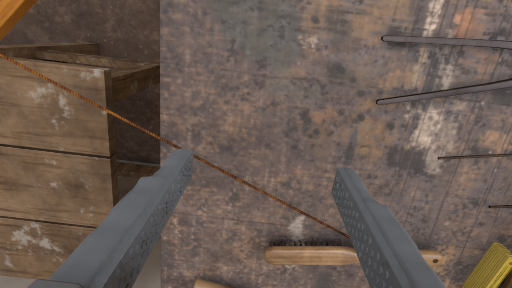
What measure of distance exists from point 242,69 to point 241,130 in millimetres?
85

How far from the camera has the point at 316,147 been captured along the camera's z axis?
423 millimetres

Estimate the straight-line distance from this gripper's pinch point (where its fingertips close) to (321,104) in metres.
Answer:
0.259

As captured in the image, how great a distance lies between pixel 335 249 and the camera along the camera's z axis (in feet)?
1.458

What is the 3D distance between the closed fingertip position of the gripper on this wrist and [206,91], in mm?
260

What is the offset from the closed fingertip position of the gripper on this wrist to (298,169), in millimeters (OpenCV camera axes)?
(59, 22, 269)

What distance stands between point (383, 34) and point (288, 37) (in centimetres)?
11.9

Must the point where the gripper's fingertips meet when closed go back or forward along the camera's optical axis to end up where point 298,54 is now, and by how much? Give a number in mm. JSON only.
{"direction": "forward", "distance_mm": 212}

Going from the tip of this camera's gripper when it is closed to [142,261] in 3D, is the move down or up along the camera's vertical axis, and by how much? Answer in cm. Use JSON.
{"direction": "down", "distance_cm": 2.5}

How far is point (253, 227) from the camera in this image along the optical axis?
47.5cm

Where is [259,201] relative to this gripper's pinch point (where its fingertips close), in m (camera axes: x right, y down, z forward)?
(0.001, 0.074, 0.291)

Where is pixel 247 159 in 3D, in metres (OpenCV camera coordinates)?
(-0.013, 0.023, 0.434)

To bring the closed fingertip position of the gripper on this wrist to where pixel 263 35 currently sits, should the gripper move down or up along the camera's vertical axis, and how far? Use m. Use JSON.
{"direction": "up", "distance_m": 0.155}

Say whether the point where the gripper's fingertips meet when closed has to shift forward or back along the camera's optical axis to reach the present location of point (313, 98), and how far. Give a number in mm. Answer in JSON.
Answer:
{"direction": "forward", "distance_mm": 232}

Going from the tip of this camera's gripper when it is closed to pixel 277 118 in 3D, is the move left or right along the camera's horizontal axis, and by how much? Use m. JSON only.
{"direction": "right", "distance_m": 0.026}

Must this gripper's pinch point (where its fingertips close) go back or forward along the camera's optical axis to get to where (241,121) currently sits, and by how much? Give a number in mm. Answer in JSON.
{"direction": "forward", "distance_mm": 247}

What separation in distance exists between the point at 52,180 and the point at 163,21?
40.4cm

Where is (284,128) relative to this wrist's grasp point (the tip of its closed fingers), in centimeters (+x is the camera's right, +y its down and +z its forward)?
(3.6, -3.8, 24.8)

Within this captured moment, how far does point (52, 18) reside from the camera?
1216mm

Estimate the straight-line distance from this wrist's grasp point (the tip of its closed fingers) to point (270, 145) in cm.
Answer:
25.8
